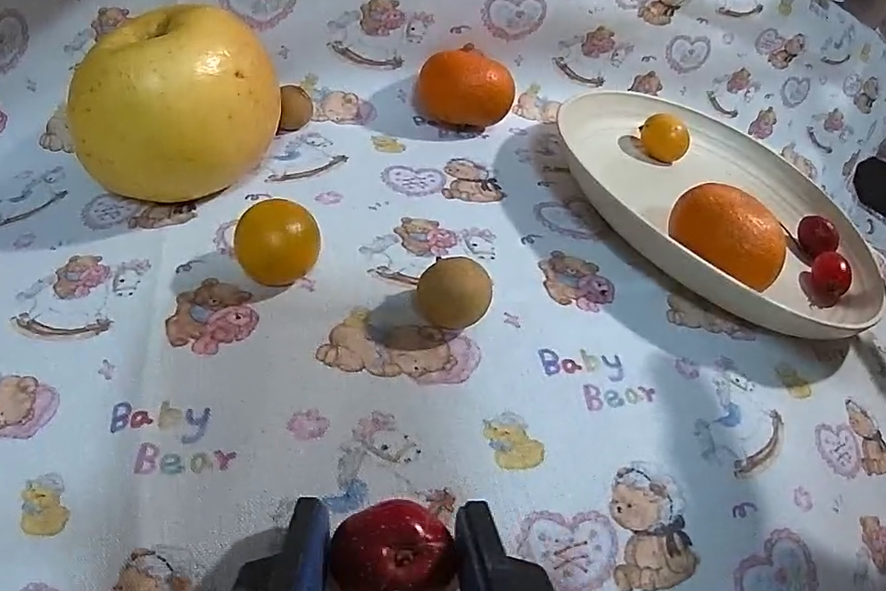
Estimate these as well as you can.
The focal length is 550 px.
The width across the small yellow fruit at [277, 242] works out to 28 mm.
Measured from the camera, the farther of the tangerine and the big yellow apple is the tangerine.
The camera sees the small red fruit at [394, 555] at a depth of 108 mm.
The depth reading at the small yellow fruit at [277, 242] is 165 mm.
